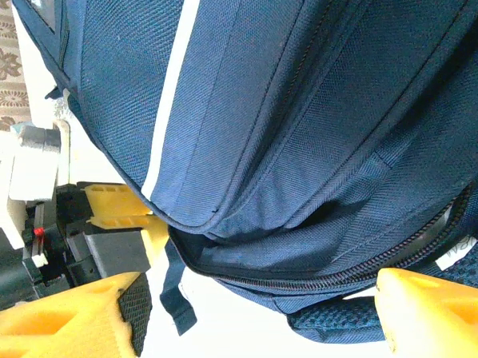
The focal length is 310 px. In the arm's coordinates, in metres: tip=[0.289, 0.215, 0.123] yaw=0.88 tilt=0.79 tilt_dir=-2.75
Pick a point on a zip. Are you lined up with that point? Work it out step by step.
Zip: at (366, 270)
Spot straight below the gripper: (338, 242)
Gap right in the picture ≈ 0.012 m
Gap up in the picture ≈ -0.010 m
Picture right, in the arm's axes = (cos(yaw), sin(yaw)) = (cos(0.88), sin(0.88)) = (0.637, 0.771)
Picture up, in the arm's axes = (-sin(yaw), cos(yaw)) = (-0.771, 0.637)
Move = gap right × picture right + gap up × picture up = 0.012 × (0.637, 0.771) + (-0.010) × (-0.771, 0.637) = (0.015, 0.003) m
New position = tip + move = (0.289, 0.215) + (0.015, 0.003) = (0.304, 0.218) m
Length of the move = √(0.015² + 0.003²) = 0.015 m
Lined up (within 0.02 m)? 0.015 < 0.02, so yes
